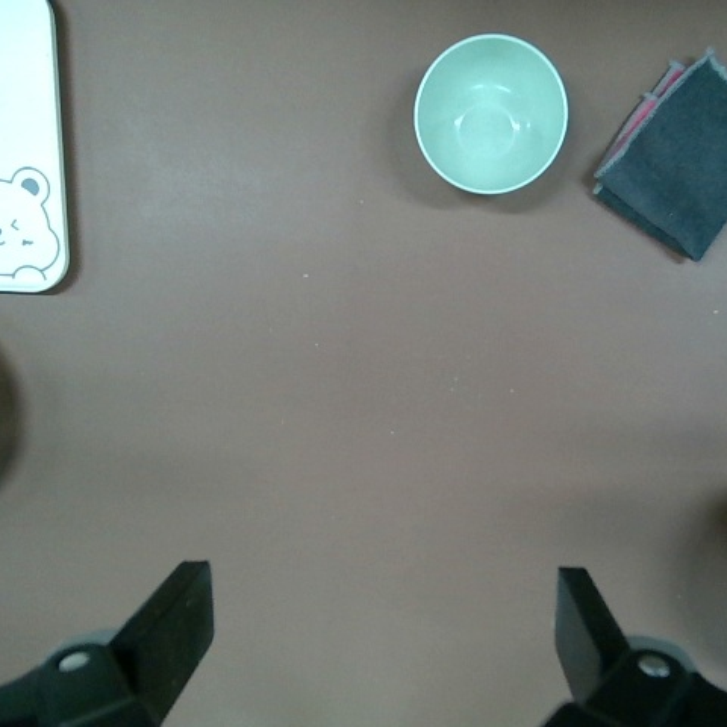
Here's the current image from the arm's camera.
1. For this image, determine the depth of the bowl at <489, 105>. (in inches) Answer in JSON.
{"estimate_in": 19.3}
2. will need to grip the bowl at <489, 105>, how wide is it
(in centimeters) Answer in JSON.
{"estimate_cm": 12.0}
